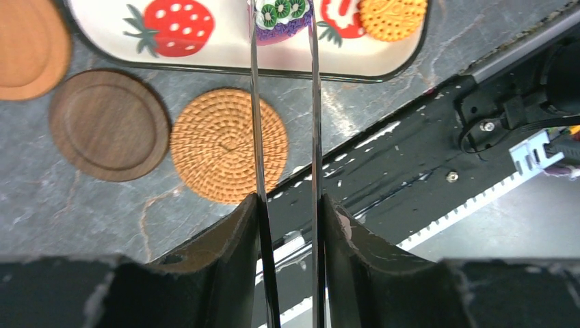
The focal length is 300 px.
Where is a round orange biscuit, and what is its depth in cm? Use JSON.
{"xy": [391, 17], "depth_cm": 22.2}
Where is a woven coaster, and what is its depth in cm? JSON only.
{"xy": [212, 139], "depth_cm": 24.5}
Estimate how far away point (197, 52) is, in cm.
22.3
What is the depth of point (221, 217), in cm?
27.2
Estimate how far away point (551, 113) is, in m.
0.269
